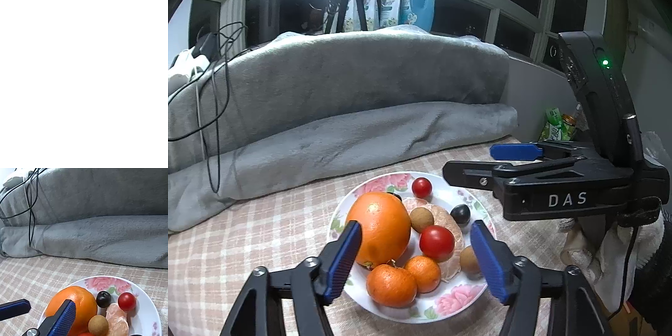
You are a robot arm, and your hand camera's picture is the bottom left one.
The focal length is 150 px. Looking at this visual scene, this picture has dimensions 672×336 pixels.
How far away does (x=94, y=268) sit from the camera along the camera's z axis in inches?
11.80

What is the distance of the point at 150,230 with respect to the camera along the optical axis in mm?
229

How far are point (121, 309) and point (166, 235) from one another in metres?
0.137

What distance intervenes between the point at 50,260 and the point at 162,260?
27.0 centimetres

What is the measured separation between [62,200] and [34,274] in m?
0.189

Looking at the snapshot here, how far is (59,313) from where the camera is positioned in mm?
103

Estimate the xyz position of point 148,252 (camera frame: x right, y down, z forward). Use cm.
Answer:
(10.7, 0.0, 23.6)

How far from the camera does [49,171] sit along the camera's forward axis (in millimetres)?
291

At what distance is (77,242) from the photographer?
1.018ft

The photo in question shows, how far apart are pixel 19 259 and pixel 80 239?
0.268 meters

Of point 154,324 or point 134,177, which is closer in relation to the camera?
point 154,324

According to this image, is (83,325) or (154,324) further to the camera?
(83,325)

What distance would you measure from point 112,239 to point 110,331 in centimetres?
16.6

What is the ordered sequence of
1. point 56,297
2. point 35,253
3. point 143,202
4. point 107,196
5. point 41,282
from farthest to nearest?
point 35,253 → point 41,282 → point 107,196 → point 143,202 → point 56,297

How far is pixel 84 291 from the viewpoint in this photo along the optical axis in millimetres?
193

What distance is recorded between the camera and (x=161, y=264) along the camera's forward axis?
22.4 centimetres

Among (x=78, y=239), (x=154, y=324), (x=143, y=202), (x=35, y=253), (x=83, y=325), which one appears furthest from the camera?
(x=35, y=253)

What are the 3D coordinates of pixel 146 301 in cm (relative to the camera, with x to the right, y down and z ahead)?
(7.7, 6.3, 16.9)

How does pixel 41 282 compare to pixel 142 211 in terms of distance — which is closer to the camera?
pixel 142 211

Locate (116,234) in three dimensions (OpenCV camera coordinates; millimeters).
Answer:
(59, -32, 267)

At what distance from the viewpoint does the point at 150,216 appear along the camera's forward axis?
23.3cm

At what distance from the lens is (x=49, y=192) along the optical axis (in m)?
0.323

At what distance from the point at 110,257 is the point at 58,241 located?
12.9cm
